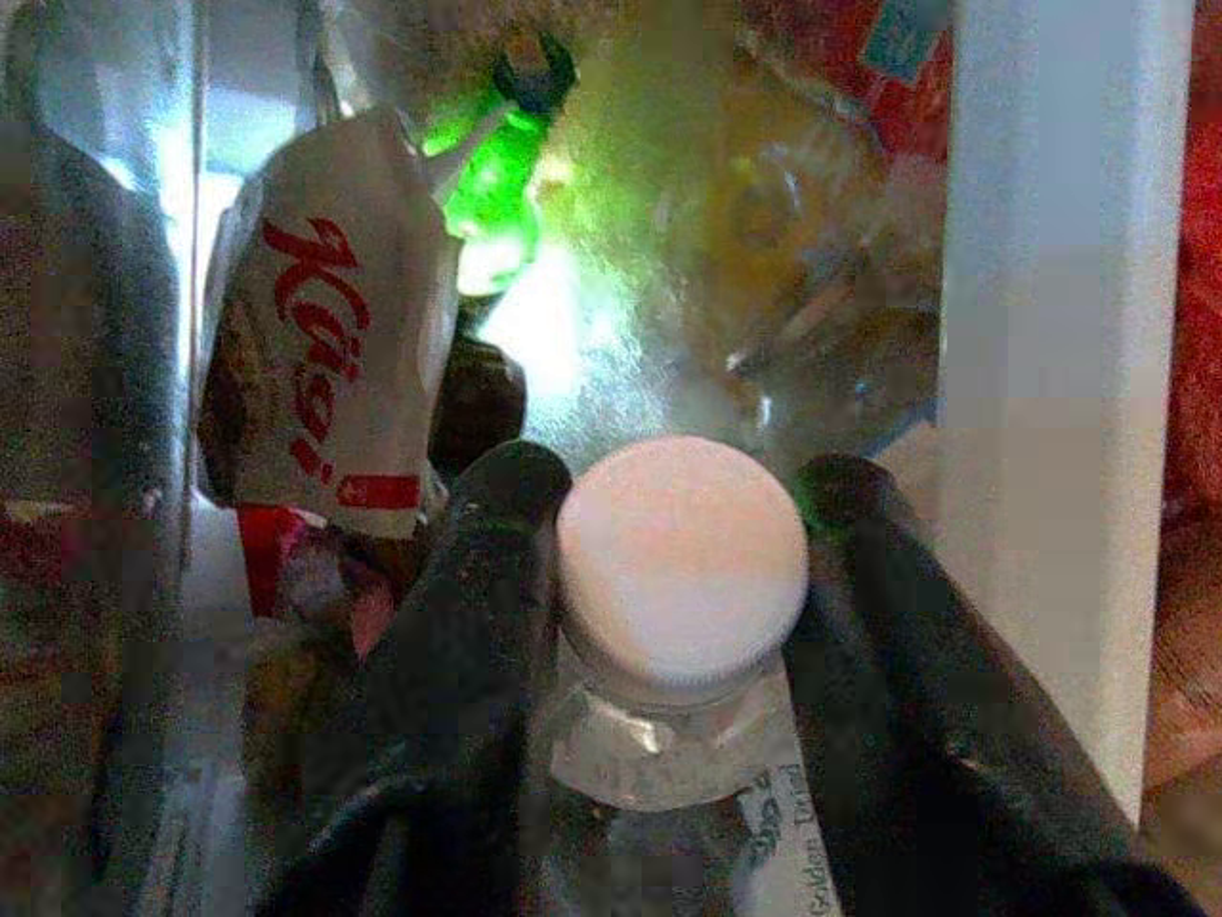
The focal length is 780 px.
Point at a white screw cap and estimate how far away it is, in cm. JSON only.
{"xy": [684, 562], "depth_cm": 8.2}
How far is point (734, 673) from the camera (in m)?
0.08
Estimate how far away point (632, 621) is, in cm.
8.2
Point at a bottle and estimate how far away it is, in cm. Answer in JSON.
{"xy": [676, 793], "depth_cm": 11.2}
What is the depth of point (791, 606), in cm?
8.1
